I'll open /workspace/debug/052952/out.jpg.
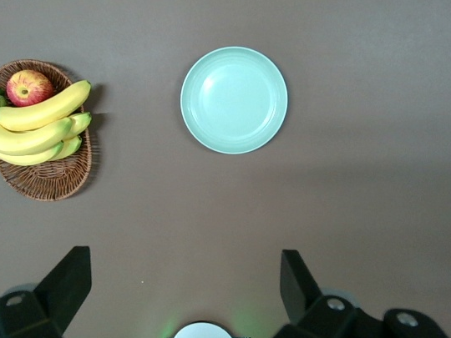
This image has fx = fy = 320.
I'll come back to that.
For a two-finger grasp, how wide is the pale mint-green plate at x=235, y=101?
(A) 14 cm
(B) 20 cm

B

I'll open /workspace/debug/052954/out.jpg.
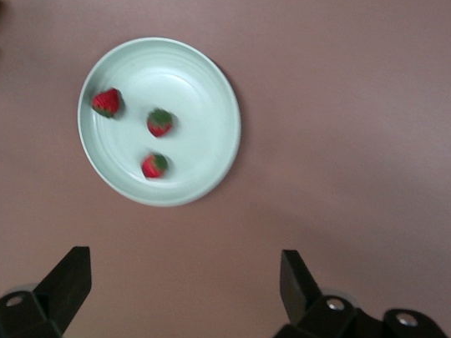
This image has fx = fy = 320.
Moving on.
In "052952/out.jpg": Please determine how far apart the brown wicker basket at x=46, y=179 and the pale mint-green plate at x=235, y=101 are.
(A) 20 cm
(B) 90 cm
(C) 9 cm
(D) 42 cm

D

